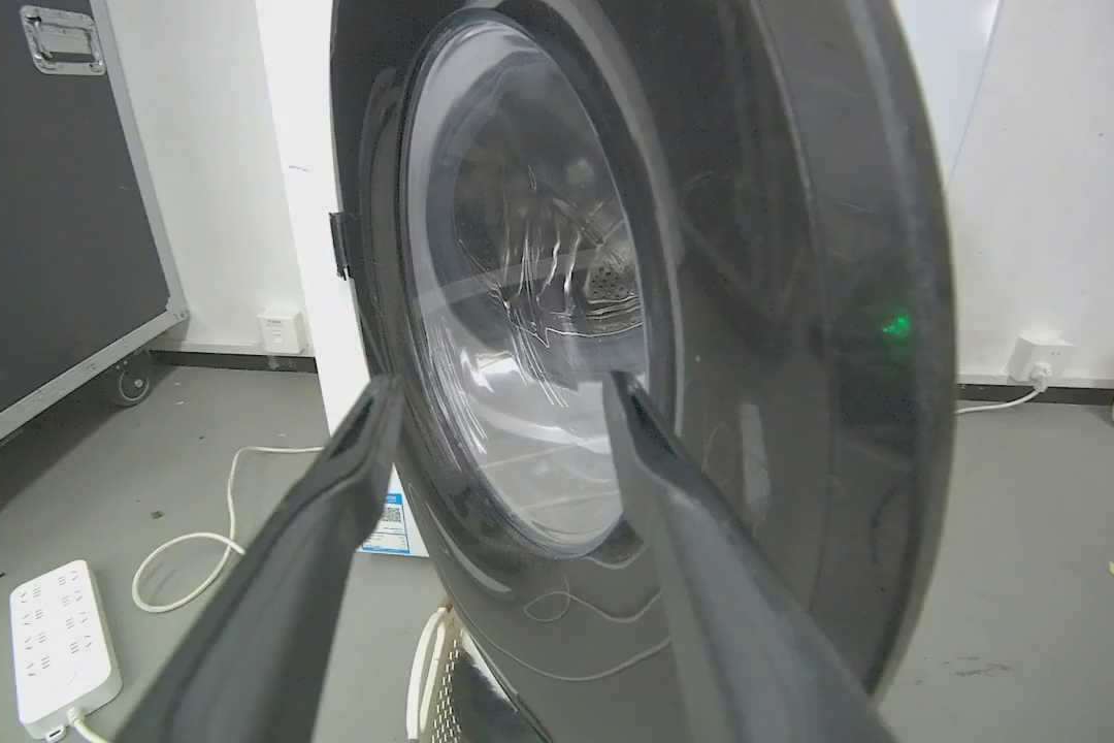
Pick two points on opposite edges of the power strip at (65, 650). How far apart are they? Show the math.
Physical span ≈ 10.8 cm
Edges: (14, 664), (110, 638)
Apparent span = √((110 - 14)² + (664 - 638)²) = 99 px
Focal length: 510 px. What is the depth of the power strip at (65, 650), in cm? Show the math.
Distance = focal length · physical span / apparent span = 510 · 10.8 / 99 = 55.6 cm
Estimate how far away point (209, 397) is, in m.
1.14
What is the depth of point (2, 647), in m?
0.60
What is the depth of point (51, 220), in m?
0.85
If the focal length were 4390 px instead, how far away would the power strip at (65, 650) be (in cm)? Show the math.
Distance = focal length · physical span / apparent span = 4390 · 10.8 / 99 = 478.9 cm
